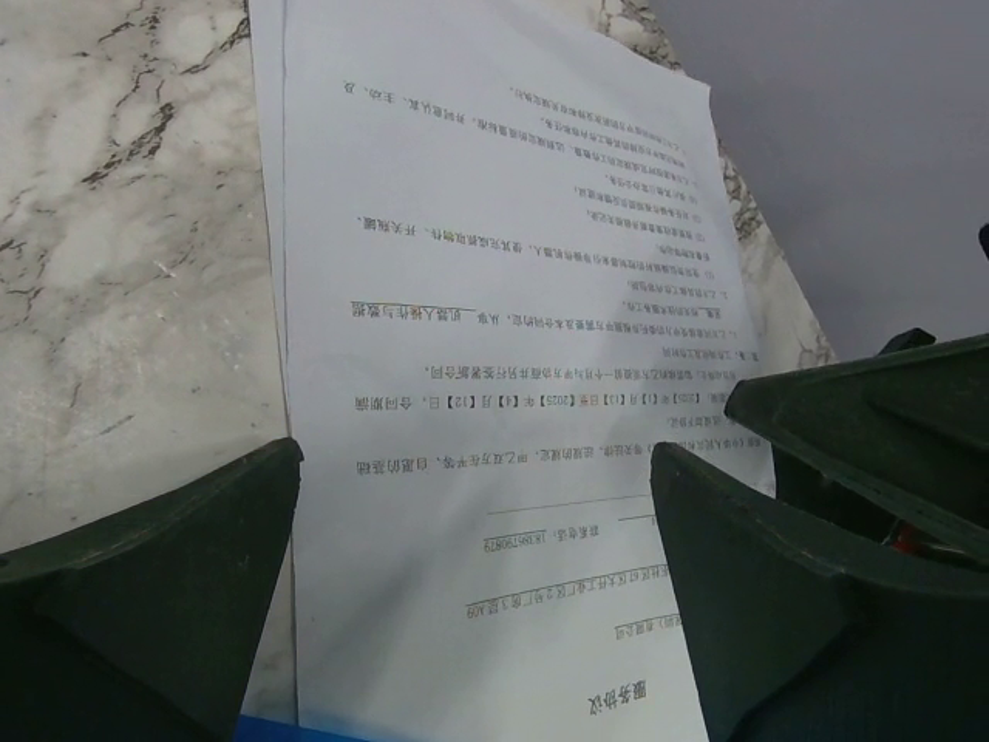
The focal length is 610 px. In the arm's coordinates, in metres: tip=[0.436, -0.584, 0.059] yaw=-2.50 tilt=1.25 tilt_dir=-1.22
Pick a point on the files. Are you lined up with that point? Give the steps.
Files: at (495, 309)
Where the gripper would land if it went straight down: (399, 467)
Error right in the picture ≈ 0.033 m
Error up in the picture ≈ 0.056 m
Picture right, in the arm's axes = (cos(yaw), sin(yaw)) = (cos(-2.50), sin(-2.50)) = (-0.801, -0.598)
Picture up, in the arm's axes = (-sin(yaw), cos(yaw)) = (0.598, -0.801)
Move = error right × picture right + error up × picture up = 0.033 × (-0.801, -0.598) + 0.056 × (0.598, -0.801) = (0.007, -0.065) m
Target = tip + move = (0.436, -0.584) + (0.007, -0.065) = (0.443, -0.649) m
Distance to move = √(0.007² + (-0.065)²) = 0.065 m
Lined up (within 0.02 m)? 0.065 ≥ 0.02, so no
